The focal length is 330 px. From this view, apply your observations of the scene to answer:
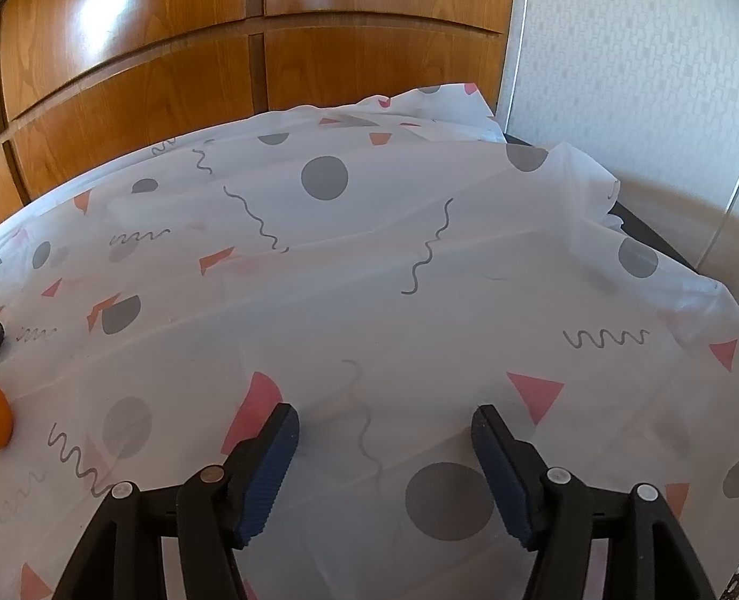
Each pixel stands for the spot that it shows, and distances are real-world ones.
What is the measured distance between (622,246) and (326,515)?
22.1 cm

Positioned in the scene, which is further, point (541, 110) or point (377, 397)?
point (541, 110)

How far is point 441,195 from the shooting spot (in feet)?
0.66

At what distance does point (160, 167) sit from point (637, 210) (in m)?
0.55

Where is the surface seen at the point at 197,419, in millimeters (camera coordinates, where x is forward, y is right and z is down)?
(115, -71, 48)

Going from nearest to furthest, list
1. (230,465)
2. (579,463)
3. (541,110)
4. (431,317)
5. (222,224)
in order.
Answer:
(230,465) < (579,463) < (431,317) < (222,224) < (541,110)

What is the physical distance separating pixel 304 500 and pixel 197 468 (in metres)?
0.04

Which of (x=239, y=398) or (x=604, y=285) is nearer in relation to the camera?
(x=239, y=398)

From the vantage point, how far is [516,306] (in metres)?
0.16

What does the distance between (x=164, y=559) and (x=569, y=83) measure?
60.0 centimetres

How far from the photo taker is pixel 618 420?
11.1 cm

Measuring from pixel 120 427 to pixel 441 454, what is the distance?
13.9 cm

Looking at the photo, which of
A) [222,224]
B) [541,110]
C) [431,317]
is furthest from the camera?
[541,110]

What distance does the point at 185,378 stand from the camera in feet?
0.42

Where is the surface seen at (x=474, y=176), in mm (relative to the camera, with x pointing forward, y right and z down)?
(194, 67, -80)

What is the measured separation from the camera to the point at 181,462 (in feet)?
0.33

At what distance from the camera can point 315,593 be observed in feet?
0.23

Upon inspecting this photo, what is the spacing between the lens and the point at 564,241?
195 millimetres

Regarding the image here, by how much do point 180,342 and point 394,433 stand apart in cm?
11.1

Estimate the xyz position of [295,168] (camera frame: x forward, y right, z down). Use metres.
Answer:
(0.203, -0.049, -0.088)

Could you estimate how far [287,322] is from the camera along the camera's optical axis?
0.15 m

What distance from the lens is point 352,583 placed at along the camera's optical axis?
7.4cm

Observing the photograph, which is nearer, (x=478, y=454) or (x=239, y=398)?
(x=478, y=454)
